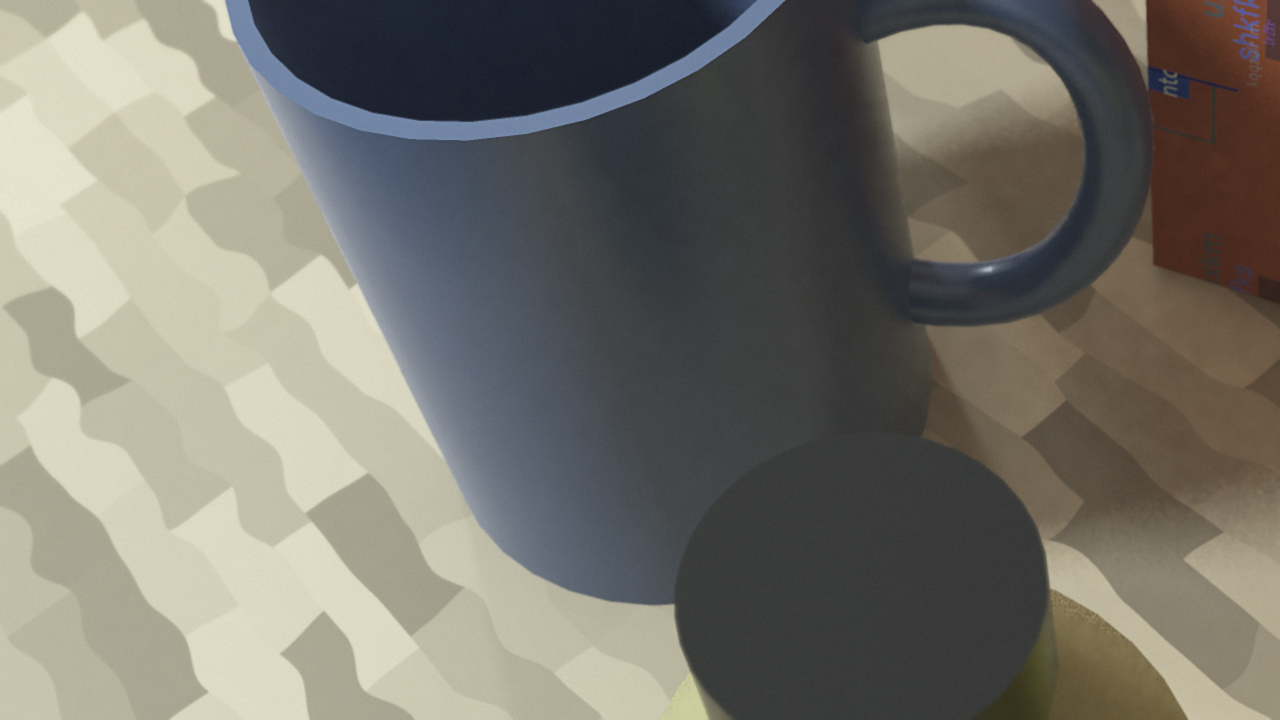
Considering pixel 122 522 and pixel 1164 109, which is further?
pixel 122 522

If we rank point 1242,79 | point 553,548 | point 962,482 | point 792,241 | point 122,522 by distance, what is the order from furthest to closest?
point 122,522 > point 553,548 > point 1242,79 > point 792,241 > point 962,482

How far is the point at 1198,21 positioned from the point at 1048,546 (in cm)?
8.2

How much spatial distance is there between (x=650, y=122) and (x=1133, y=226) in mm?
87

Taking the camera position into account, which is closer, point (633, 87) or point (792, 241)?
point (633, 87)

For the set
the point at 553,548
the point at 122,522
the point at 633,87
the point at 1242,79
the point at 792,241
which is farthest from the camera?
the point at 122,522

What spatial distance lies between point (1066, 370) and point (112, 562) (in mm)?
165

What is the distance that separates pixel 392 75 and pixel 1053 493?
12.2cm

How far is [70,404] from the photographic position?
1.243 feet

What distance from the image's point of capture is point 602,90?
346mm

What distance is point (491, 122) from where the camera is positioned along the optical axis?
24.4 centimetres

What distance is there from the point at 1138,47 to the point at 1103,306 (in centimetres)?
6.1

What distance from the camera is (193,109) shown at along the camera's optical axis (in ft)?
1.386

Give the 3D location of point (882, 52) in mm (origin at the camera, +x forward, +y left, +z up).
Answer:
(390, -46, 58)

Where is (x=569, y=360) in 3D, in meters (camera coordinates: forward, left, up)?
(0.276, 0.009, 0.000)

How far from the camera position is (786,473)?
0.565 feet

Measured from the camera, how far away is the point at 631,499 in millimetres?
302

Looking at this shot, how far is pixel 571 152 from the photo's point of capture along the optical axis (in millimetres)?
245

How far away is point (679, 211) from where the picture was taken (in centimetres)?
25.7

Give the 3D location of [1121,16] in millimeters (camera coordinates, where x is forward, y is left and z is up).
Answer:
(383, -90, 64)

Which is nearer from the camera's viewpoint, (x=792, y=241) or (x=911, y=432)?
(x=792, y=241)

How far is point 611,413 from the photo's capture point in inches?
11.22

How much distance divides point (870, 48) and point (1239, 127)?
0.067 m
